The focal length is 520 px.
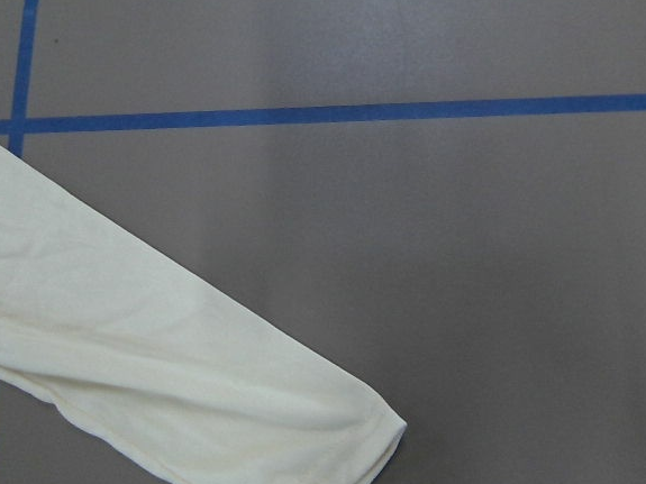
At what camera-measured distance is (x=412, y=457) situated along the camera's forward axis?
0.276 metres

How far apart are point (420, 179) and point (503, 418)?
0.137 m

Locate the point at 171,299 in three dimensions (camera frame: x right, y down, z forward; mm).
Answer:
(-87, 33, 301)

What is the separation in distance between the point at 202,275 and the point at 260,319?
4.3cm

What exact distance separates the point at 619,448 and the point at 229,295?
0.729 feet

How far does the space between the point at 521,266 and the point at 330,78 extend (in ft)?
0.512

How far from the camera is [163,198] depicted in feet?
1.022

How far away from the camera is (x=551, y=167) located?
29.1cm

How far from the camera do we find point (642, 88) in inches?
11.51

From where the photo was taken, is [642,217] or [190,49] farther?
[190,49]

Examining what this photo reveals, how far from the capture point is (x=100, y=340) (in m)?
0.302

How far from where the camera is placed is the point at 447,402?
0.278m

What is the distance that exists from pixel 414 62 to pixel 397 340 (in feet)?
0.538

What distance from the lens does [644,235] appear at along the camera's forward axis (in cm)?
28.1

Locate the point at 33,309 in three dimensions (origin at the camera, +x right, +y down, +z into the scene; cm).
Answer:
(-17.1, 4.0, 30.9)

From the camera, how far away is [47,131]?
0.326m

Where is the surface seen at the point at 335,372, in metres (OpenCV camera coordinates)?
(0.007, 0.071, 0.286)

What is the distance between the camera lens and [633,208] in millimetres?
283

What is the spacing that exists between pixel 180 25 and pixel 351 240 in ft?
0.576

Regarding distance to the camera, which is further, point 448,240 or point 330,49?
point 330,49

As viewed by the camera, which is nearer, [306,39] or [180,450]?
[180,450]
